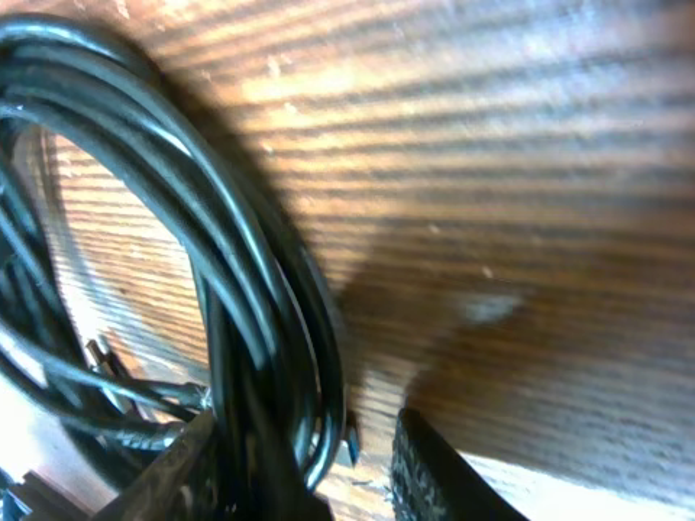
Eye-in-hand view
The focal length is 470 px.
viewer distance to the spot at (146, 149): 3.4 in
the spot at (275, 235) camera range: 3.4 in
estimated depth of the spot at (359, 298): 3.5 in
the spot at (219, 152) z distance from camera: 3.5 in
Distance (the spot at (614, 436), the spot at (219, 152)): 3.2 in
